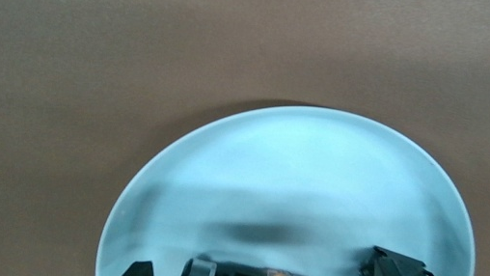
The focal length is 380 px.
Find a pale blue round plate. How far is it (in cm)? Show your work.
Position in the image: (294, 189)
Endpoints: (103, 229), (471, 229)
Size in the image = 471 − 103 = 368 px
True size ≈ 17.1 cm
Depth = focal length × true size / size in the image = 380 × 17.1 / 368 = 17.7 cm
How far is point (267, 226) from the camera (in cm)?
19.3
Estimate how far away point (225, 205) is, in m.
0.19
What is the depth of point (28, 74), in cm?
16.5
